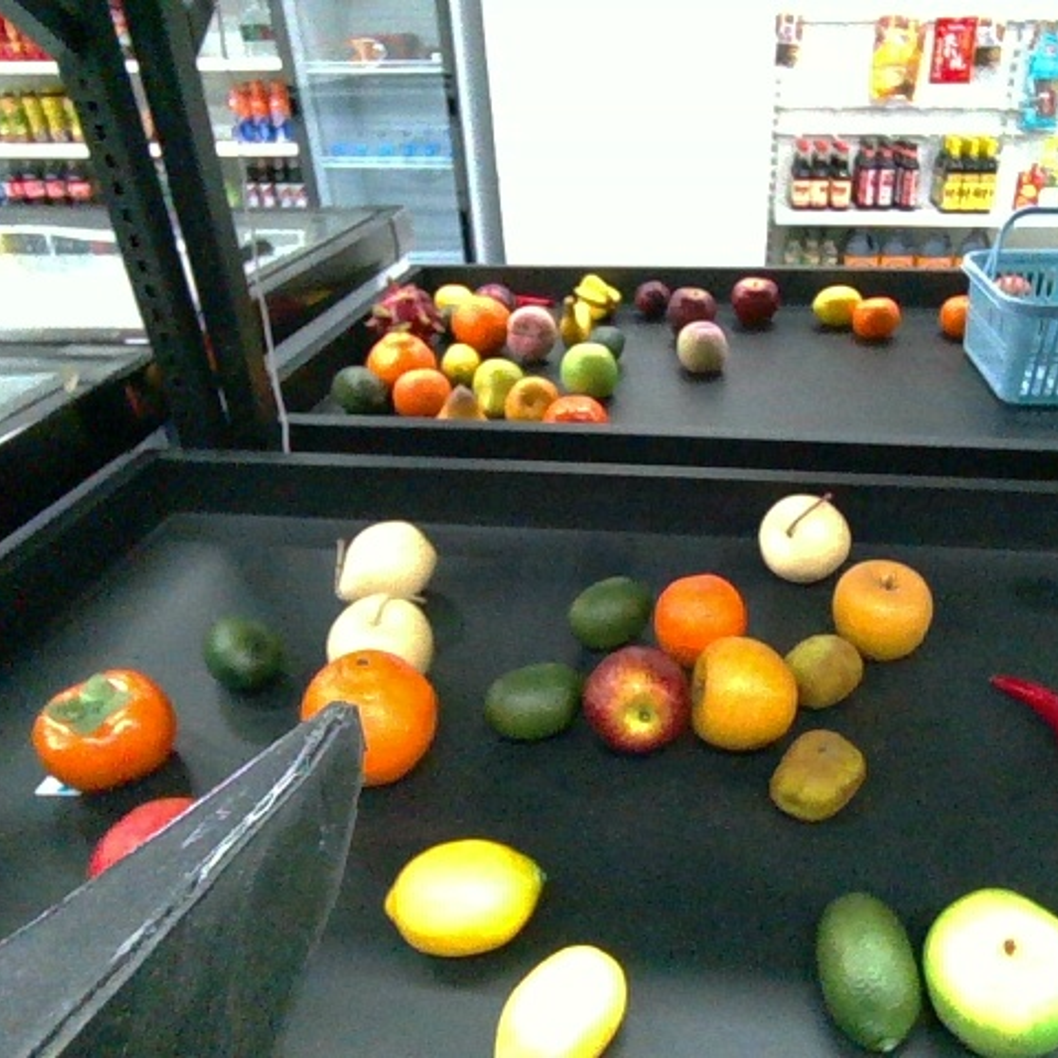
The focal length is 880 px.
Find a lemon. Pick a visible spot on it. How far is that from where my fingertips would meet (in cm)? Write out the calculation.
Where the fingertips would meet: pixel (730, 737), depth ≈ 10.0 cm
Lemon: pixel (463, 898), depth ≈ 52.4 cm
Forward = object depth - fingertip depth = 52.4 - 10.0 = 42.4 cm
Right of the fingertips ≈ -12.6 cm
Down from the fingertips ≈ 19.2 cm
Straight-line distance = √(forward² + right² + down²) = √(42.4² + (-12.6)² + 19.2²) = 48.2 cm
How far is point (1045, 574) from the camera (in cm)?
88.9
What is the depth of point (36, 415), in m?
0.982
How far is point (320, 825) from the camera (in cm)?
8.9
